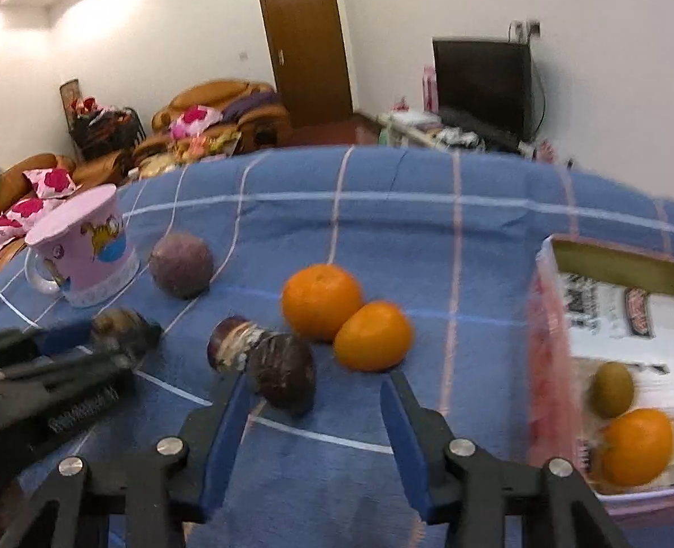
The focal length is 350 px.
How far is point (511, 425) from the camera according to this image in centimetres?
14.0

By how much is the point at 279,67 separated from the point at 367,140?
152.0 centimetres

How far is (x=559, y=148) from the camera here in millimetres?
1199

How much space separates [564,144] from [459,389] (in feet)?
4.877

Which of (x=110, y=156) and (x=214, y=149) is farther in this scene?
(x=110, y=156)

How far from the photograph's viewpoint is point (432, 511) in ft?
0.196

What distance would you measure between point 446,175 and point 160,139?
10.439 ft

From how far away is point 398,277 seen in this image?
0.770ft

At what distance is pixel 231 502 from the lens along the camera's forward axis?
0.124m

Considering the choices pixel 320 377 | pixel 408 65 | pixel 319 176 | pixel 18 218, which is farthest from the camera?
pixel 408 65

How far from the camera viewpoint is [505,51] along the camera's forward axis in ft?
3.727

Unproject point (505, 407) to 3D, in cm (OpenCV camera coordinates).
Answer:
(8.5, 6.5, 14.9)

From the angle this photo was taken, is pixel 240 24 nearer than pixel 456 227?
No

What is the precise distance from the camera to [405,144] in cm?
204.5

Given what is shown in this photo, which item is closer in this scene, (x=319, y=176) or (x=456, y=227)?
(x=456, y=227)

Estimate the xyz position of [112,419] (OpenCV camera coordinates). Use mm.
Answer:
(-131, 85, 160)

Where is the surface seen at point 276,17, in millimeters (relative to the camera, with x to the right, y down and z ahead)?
(-648, -3072, 3265)

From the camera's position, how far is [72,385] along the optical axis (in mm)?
96

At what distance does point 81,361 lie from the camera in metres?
0.114

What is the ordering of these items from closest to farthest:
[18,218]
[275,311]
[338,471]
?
[338,471] < [275,311] < [18,218]

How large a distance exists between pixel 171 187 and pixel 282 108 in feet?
10.285

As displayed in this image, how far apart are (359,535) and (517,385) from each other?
4.27 inches

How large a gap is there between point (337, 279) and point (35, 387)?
0.160m
